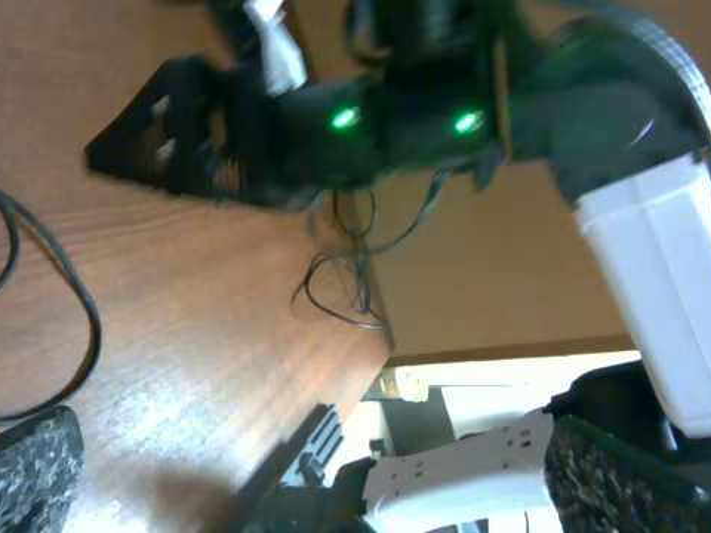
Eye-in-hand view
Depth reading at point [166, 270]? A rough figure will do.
I'd estimate 20 inches.
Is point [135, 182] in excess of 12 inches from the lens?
No
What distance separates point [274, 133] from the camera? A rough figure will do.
Around 10 inches.
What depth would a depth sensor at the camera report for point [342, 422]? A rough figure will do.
About 31 inches.
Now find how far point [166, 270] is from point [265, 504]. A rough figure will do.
Just about 11 inches.
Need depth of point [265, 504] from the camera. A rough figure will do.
21 inches or so.
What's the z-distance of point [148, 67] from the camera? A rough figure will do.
21 inches, roughly.
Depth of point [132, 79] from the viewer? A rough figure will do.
Maybe 20 inches.
